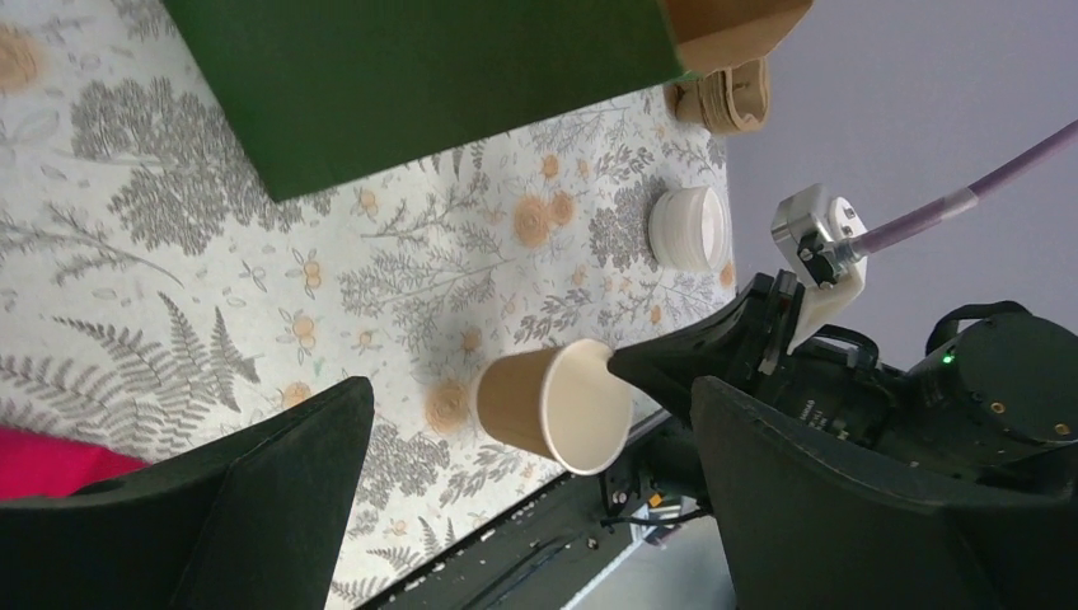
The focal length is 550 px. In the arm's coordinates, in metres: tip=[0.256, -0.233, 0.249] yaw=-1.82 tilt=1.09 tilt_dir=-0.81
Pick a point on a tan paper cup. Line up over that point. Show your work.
Tan paper cup: at (552, 403)
Where the gripper would land: (241, 334)
Gap right in the picture ≈ 0.154 m
Gap up in the picture ≈ -0.046 m
Picture right, in the arm's axes = (cos(yaw), sin(yaw)) = (cos(-1.82), sin(-1.82)) = (-0.247, -0.969)
Picture up, in the arm's axes = (-sin(yaw), cos(yaw)) = (0.969, -0.247)
Move = gap right × picture right + gap up × picture up = 0.154 × (-0.247, -0.969) + (-0.046) × (0.969, -0.247) = (-0.083, -0.138) m
Goal = tip + move = (0.256, -0.233) + (-0.083, -0.138) = (0.173, -0.371) m
Length of the move = √((-0.083)² + (-0.138)²) = 0.161 m
Lined up already (within 0.02 m)? 0.161 ≥ 0.02, so no
